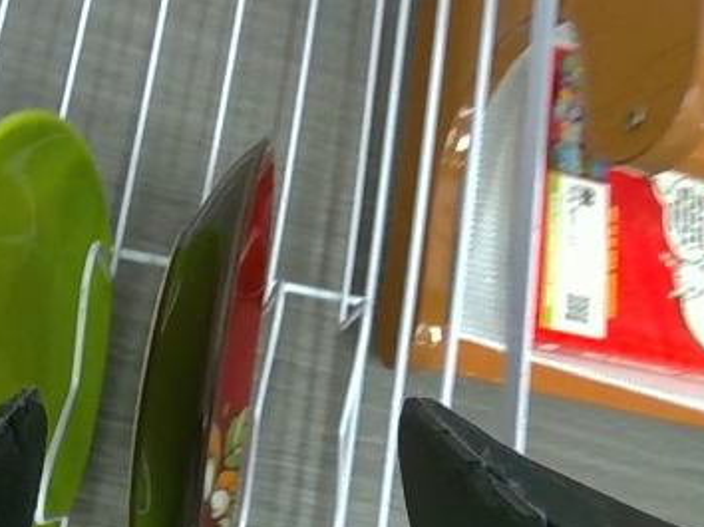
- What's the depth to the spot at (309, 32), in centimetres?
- 35.4 centimeters
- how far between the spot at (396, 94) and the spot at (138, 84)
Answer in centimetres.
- 11.3 centimeters
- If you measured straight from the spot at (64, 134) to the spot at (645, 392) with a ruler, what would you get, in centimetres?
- 25.9 centimeters
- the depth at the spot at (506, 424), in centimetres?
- 23.1 centimeters
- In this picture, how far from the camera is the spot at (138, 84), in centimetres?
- 32.3 centimeters
